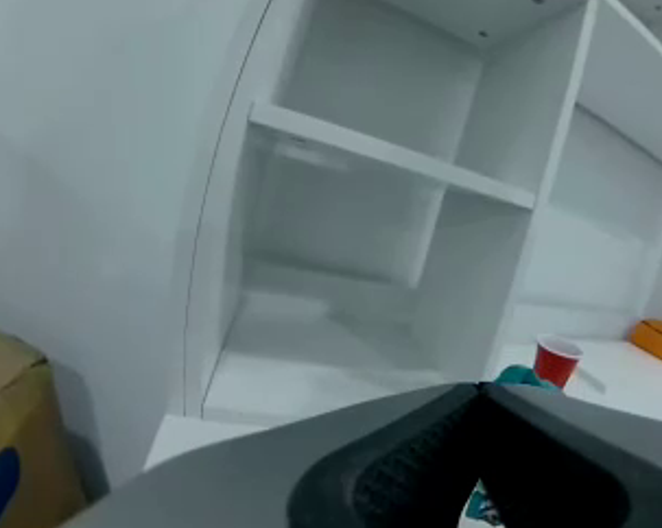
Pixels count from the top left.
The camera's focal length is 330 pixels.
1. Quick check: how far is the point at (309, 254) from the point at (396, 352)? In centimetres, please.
~19.6 cm
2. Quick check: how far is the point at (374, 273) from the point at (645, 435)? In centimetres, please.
~49.8 cm
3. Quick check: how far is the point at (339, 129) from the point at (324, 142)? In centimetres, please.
~1.5 cm
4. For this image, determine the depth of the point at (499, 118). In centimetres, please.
~36.6 cm
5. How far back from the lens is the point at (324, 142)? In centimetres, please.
~25.1 cm
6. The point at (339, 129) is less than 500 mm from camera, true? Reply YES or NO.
YES
